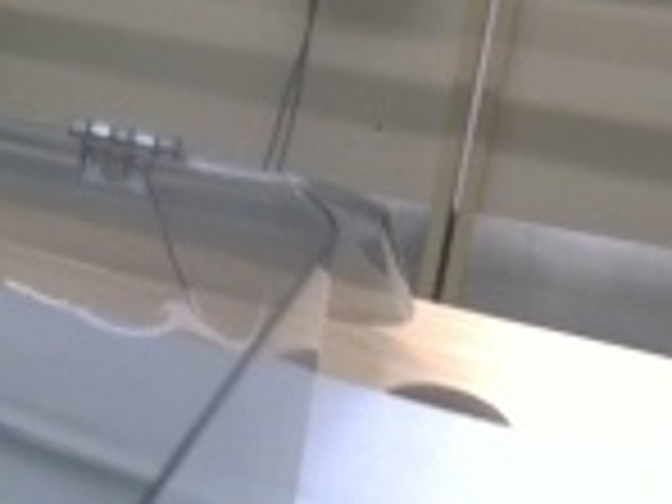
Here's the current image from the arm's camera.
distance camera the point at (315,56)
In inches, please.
Depth: 57 in.

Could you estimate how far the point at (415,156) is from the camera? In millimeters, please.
1488 mm or so.

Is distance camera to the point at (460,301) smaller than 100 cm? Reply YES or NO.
NO

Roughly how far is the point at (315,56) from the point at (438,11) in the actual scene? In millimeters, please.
181 mm

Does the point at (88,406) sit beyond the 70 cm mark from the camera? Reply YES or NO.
NO

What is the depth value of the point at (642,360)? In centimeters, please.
Approximately 42 cm.

